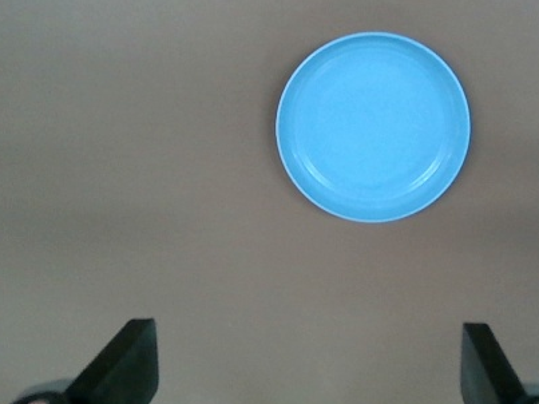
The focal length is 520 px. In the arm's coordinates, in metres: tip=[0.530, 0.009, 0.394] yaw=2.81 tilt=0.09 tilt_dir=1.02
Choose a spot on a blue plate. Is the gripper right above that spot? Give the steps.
Blue plate: at (371, 126)
Where the gripper would land: (341, 127)
Gap right in the image ≈ 0.030 m
Gap up in the image ≈ 0.001 m
Image right, in the arm's axes = (cos(yaw), sin(yaw)) = (cos(2.81), sin(2.81)) = (-0.946, 0.326)
Image up, in the arm's axes = (-sin(yaw), cos(yaw)) = (-0.326, -0.946)
Move = gap right × image right + gap up × image up = 0.030 × (-0.946, 0.326) + 0.001 × (-0.326, -0.946) = (-0.029, 0.009) m
Goal = tip + move = (0.530, 0.009) + (-0.029, 0.009) = (0.501, 0.018) m
Distance to move = √((-0.029)² + 0.009²) = 0.030 m
Lined up (within 0.02 m)? 0.030 ≥ 0.02, so no
